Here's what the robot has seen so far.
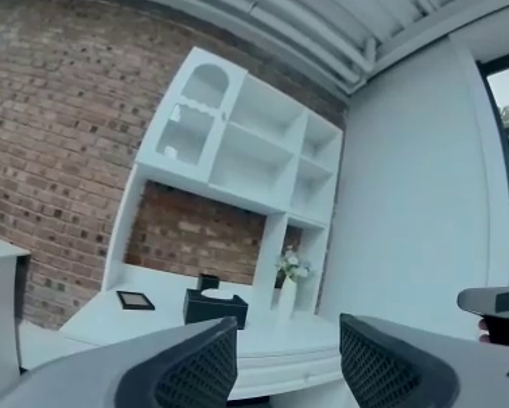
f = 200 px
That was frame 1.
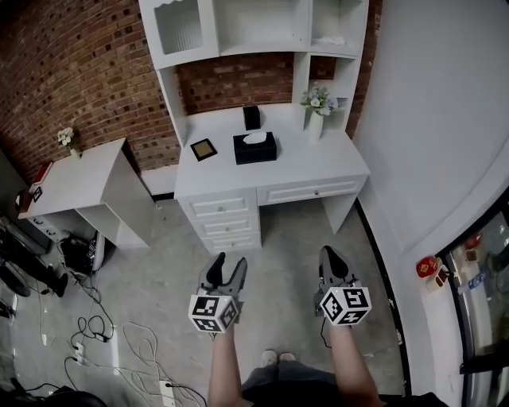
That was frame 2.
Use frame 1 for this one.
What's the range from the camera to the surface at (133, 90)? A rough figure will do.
1047 millimeters
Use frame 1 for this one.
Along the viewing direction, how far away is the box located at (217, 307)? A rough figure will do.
617 millimeters
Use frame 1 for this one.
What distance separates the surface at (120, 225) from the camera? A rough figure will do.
733 millimeters
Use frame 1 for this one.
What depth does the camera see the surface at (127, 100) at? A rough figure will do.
1029 millimeters
